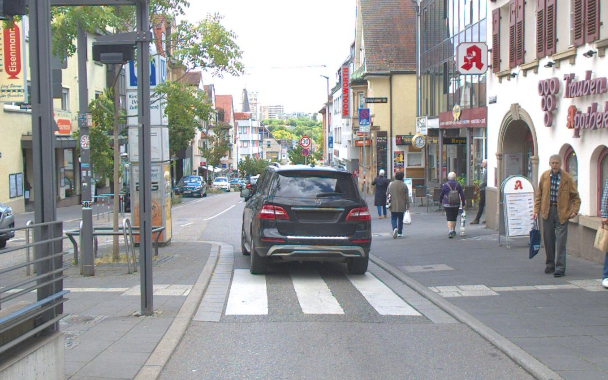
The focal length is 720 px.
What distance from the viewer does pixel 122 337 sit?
695cm

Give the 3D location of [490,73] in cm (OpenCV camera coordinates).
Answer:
(494, -295, 1903)

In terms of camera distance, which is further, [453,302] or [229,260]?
[229,260]

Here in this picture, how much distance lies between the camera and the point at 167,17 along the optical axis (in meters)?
11.2

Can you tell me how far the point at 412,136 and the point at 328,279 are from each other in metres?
33.1

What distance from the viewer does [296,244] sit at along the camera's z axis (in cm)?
1079

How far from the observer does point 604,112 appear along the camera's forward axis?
11.7 metres

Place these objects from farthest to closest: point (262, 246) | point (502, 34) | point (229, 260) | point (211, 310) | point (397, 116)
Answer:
point (397, 116) → point (502, 34) → point (229, 260) → point (262, 246) → point (211, 310)

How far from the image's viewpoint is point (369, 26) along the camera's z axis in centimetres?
4713

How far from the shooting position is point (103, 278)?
11.0m

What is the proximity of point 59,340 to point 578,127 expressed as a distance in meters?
10.5

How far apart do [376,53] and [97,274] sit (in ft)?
121

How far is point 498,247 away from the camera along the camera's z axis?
15.1 metres

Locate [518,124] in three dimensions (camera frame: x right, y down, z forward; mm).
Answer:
(5175, -1509, 17332)

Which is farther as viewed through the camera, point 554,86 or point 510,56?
point 510,56

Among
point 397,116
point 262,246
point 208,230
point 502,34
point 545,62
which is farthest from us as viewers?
point 397,116

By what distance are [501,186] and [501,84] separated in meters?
2.43

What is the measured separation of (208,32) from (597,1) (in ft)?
21.7

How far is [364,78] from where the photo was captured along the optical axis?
46.6m

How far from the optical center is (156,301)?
29.6 ft

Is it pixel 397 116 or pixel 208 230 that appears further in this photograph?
pixel 397 116

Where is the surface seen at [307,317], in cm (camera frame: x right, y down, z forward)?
(4, 136, 816)

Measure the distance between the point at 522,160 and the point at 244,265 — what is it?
8378 mm
